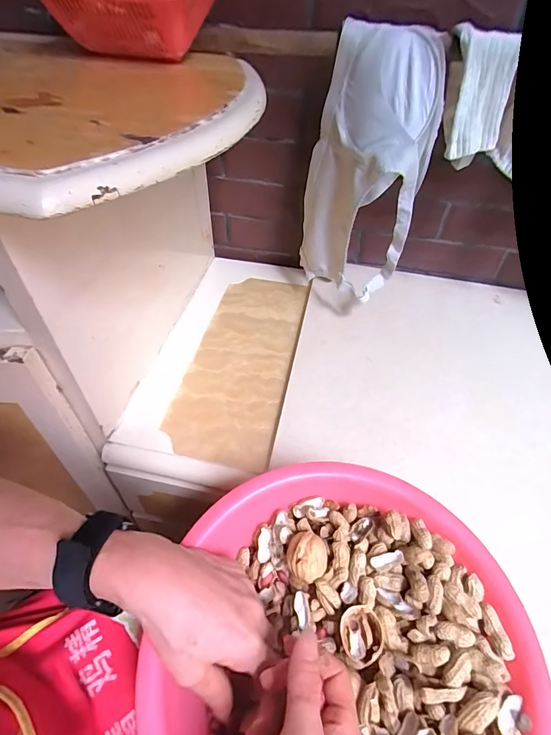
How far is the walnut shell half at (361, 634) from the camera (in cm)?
29.6
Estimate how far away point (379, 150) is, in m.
0.466
